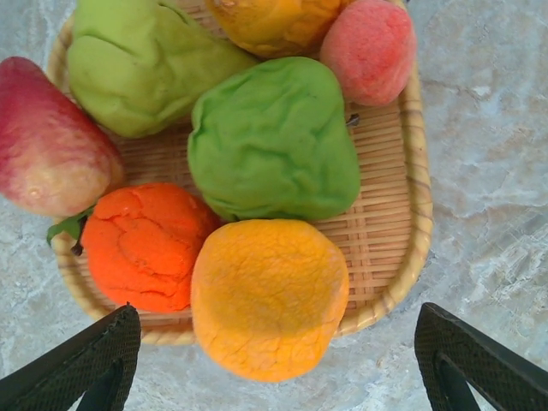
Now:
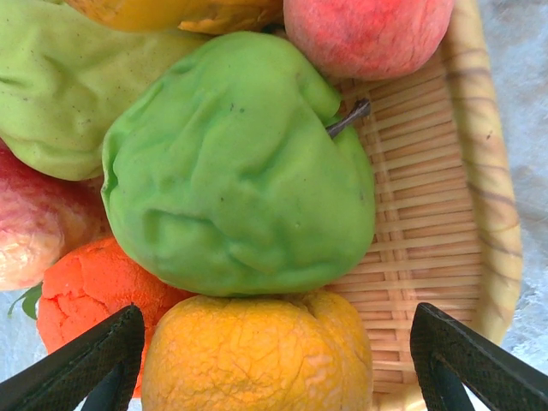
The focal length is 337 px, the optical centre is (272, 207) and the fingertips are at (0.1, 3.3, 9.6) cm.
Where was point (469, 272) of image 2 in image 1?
[403, 232]
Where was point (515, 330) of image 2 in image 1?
[422, 281]
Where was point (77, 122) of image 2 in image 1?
[158, 89]
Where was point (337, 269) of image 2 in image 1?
[343, 203]
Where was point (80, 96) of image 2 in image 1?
[166, 72]
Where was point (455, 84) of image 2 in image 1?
[404, 117]
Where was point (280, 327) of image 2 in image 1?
[310, 229]
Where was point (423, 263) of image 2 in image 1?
[374, 227]
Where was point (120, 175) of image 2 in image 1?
[220, 123]
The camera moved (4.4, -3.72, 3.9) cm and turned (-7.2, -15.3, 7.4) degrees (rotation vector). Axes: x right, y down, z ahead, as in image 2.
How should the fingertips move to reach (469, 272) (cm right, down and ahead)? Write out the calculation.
In image 1: (403, 232)
Lens distortion: small
Without the rotation = (403, 232) rotated by (7.2, 15.3, -7.4) degrees = (522, 164)
Disparity in y = 164 - 272 = -108 px
Pixels from centre = 164 - 207 = -43 px
Depth = (focal length * move down - pixels from centre * move ahead) / disparity = (337 * (-3.72) - (-43) * 3.9) / (-108) = (-1253.64 - (-167.7)) / (-108) = -1085.94 / (-108) = 10.1 cm
Right of the camera = (x - centre x) * depth / focal length = (469 - 272) * 10.1 / 337 = 5.9 cm
Down from the camera = (y - centre y) * depth / focal length = (272 - 207) * 10.1 / 337 = 1.9 cm
Offset = (right, down, depth) - fingertips = (5.9, 1.9, 10.1) - (0.1, 3.3, 9.6) = (5.8, -1.4, 0.5) cm
Between the fingers? no
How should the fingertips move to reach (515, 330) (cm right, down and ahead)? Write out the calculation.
In image 1: (422, 281)
Lens distortion: small
Without the rotation = (422, 281) rotated by (7.2, 15.3, -7.4) degrees = (551, 217)
Disparity in y = 217 - 330 = -113 px
Pixels from centre = 217 - 207 = 10 px
Depth = (focal length * move down - pixels from centre * move ahead) / disparity = (337 * (-3.72) - 10 * 3.9) / (-113) = (-1253.64 - 39) / (-113) = -1292.64 / (-113) = 11.4 cm
Right of the camera = (x - centre x) * depth / focal length = (515 - 272) * 11.4 / 337 = 8.2 cm
Down from the camera = (y - centre y) * depth / focal length = (330 - 207) * 11.4 / 337 = 4.2 cm
Offset = (right, down, depth) - fingertips = (8.2, 4.2, 11.4) - (0.1, 3.3, 9.6) = (8.1, 0.9, 1.8) cm
Between the fingers? no
